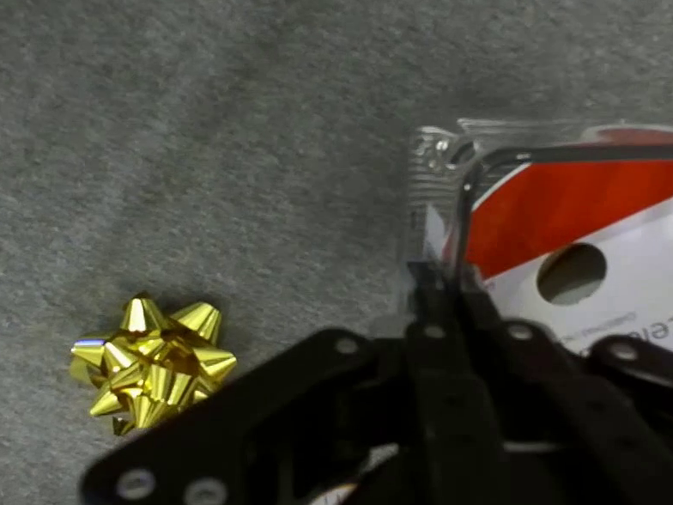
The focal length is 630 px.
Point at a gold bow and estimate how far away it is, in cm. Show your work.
Pixel: (154, 365)
Edges: (95, 387), (221, 319)
Apparent span = √((221 − 95)² + (387 − 319)²) = 143 px
Actual span ≈ 6.0 cm
Depth = focal length × actual span / apparent span = 630 × 6.0 / 143 = 26.4 cm
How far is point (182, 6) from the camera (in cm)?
23.4
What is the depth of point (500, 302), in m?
0.171
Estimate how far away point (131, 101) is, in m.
0.245
